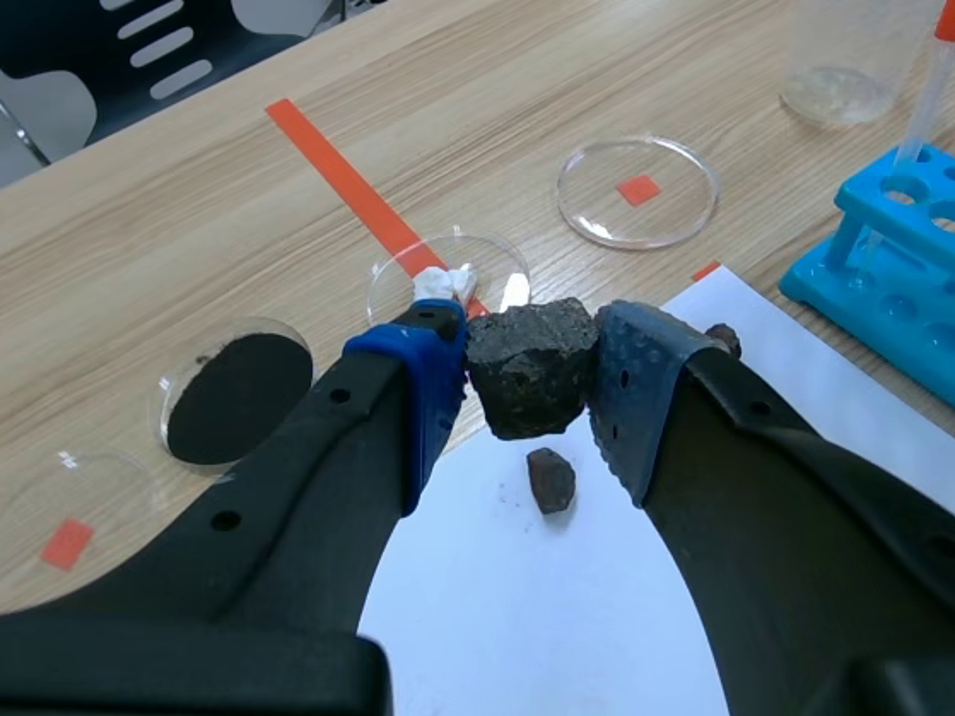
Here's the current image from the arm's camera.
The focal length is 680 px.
[request] In this gripper camera view, is the rough dark-grey mineral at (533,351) too wide to fit between fingers that open to 6 cm?
[reply] nope
[request] Along the camera's depth axis, is the rough dark-grey mineral closer or farther than the white paper at (509,612)?
[reply] closer
[request] I need the image direction: is the white paper at (509,612) up or down from the rough dark-grey mineral in this shot?
[reply] down
